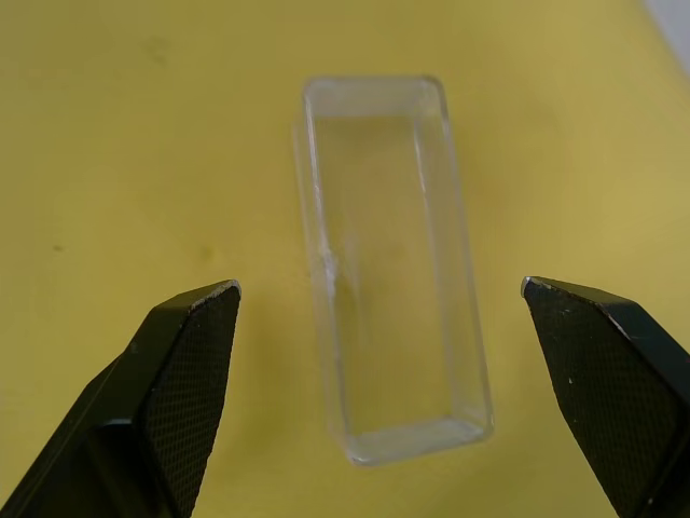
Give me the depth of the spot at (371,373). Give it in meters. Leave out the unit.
0.11
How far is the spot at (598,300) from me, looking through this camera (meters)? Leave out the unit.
0.08
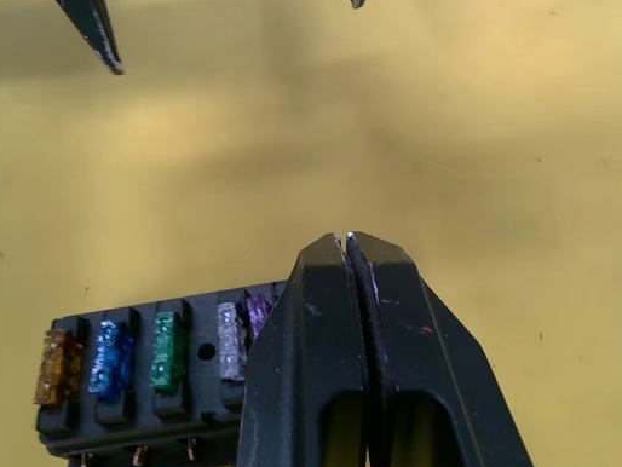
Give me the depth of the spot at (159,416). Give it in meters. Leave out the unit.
0.12
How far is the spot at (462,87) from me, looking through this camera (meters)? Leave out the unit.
0.19
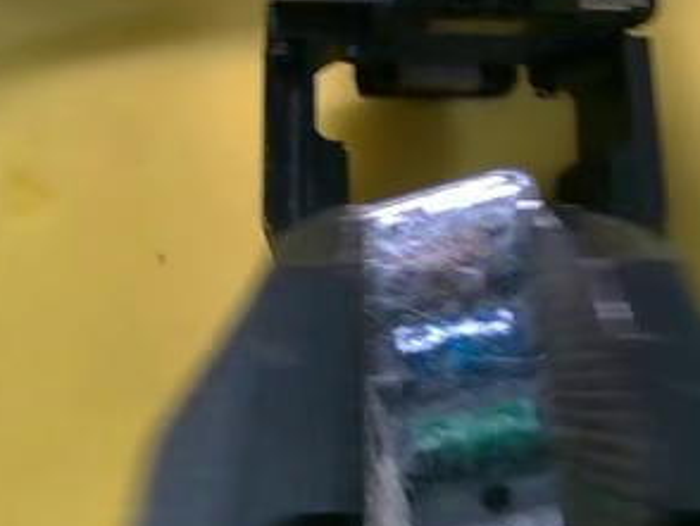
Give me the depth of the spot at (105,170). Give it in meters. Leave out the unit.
0.21
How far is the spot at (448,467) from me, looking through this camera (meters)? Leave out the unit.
0.09
